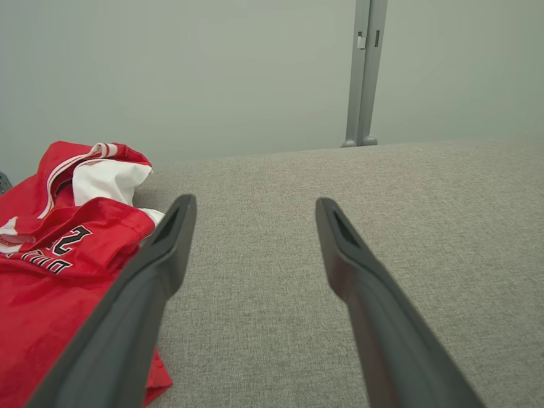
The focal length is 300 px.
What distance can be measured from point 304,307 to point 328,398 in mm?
60

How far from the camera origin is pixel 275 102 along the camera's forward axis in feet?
2.32

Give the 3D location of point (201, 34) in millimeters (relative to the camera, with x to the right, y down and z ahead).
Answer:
(-149, -359, 607)

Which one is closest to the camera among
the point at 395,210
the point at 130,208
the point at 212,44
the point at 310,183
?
the point at 130,208

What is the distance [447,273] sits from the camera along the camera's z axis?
247 millimetres

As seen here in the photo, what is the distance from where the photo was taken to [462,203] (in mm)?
319

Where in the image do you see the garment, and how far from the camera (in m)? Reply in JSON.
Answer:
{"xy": [7, 274], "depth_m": 0.197}

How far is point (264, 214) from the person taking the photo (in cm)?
31.6

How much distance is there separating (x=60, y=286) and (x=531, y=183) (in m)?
0.47

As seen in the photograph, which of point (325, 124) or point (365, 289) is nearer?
point (365, 289)

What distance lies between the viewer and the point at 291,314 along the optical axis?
224mm

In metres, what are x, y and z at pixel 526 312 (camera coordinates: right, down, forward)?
(0.177, 0.075, 0.219)

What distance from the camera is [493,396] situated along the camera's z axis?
0.593 feet

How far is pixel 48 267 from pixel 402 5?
2.536ft

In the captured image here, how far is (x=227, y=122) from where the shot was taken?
71.9 centimetres

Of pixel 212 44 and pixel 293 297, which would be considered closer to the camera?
pixel 293 297

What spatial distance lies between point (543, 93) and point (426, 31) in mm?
376

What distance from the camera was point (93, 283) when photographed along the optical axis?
215mm
